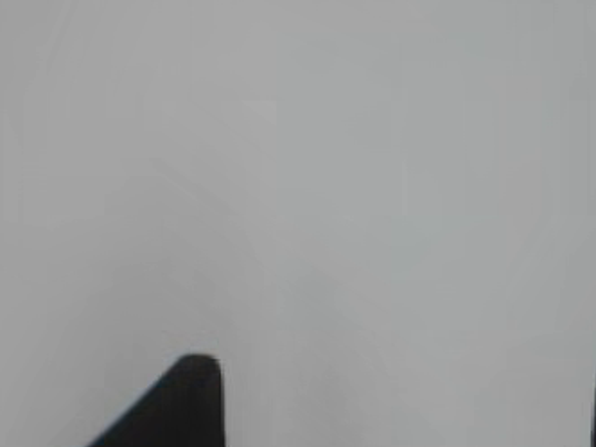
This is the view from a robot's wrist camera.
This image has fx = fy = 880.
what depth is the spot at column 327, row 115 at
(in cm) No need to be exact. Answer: 50 centimeters
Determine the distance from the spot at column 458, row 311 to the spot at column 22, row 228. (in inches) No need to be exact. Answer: 9 inches
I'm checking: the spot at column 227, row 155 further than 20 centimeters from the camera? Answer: Yes
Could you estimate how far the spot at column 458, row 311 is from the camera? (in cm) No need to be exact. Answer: 42 centimeters
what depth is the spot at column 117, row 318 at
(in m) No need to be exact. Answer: 0.43 meters
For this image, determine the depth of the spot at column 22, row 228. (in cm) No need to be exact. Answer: 46 centimeters
